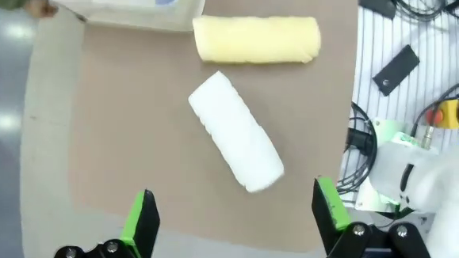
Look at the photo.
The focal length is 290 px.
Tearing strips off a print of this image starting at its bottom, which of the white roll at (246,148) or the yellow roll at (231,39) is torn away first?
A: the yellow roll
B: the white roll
B
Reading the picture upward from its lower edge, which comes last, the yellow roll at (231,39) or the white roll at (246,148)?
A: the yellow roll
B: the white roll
A
